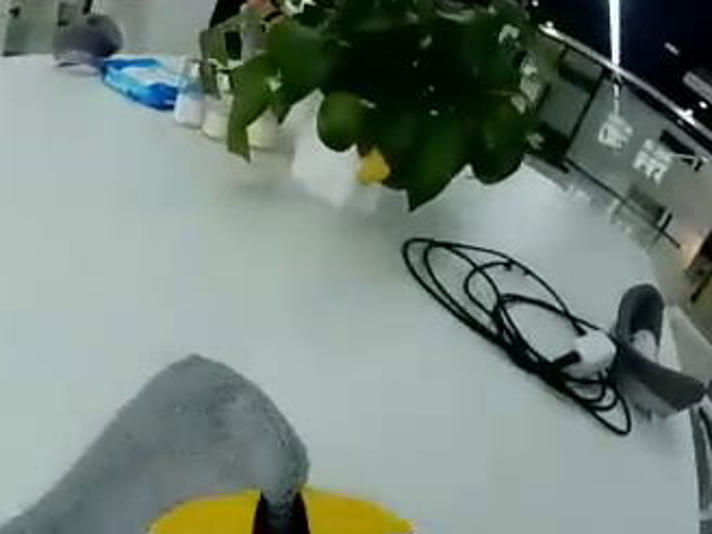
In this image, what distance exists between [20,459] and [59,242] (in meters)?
0.176

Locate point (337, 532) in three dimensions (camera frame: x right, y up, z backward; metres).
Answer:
(-0.003, -0.056, -0.085)

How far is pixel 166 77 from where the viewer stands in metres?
0.561

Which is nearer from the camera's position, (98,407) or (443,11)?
(98,407)

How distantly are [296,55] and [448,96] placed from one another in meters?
0.143

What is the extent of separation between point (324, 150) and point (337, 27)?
0.175 meters

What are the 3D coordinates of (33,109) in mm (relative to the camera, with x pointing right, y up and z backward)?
(-375, 193, -422)

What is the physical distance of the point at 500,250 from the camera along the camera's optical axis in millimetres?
604

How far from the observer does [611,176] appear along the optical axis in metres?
4.430

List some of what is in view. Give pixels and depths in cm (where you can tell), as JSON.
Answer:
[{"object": "potted plant", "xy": [400, 59], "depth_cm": 39.0}, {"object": "white table", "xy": [9, 255], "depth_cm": 24.9}, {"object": "black cable coil", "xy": [519, 320]}, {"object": "grey towel", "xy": [129, 461]}]

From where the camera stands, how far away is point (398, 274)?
17.34 inches

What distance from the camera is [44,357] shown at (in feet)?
0.680

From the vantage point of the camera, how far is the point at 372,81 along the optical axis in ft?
1.319

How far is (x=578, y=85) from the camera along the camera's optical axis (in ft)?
14.147

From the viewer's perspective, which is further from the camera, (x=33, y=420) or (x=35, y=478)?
(x=33, y=420)

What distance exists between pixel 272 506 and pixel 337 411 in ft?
0.554

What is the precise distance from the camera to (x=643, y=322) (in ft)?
1.635

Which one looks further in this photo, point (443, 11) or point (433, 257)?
point (433, 257)
